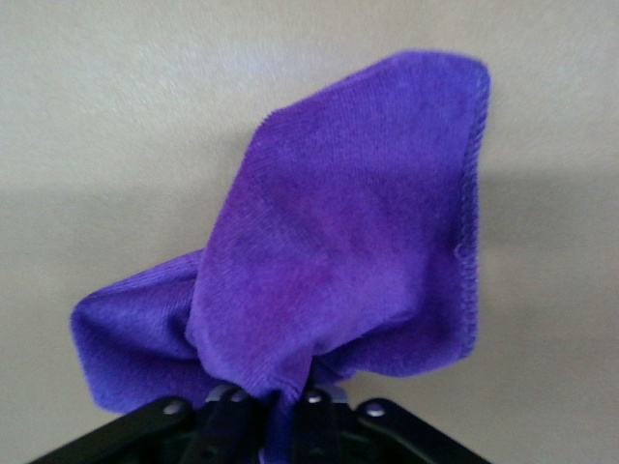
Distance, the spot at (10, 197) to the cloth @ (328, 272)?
roughly 139 millimetres
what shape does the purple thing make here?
It's an irregular, folded shape that flares out from a pinched point at the bottom.
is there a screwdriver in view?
No, none visible.
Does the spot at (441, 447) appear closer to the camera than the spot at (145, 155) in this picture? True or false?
true
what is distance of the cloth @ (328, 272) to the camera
roughly 132 millimetres
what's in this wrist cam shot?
A purple cloth is bunched up between black gripper fingers over a plain beige surface.
